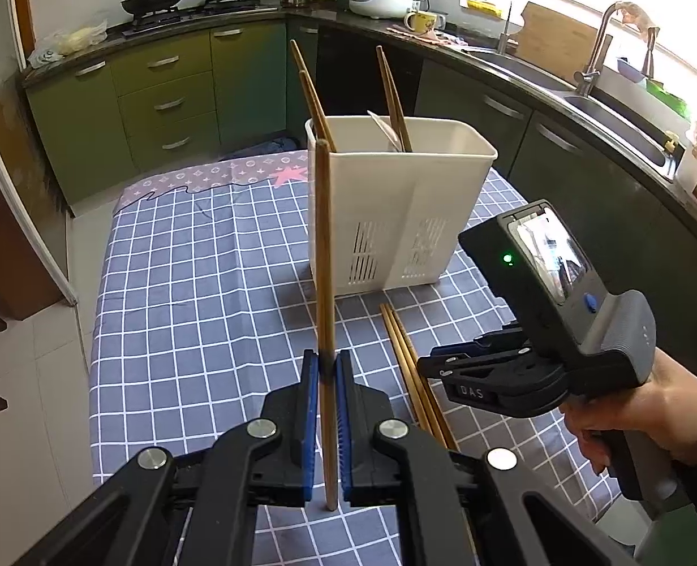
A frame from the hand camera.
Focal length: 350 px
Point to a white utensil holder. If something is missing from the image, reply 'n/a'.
396,200

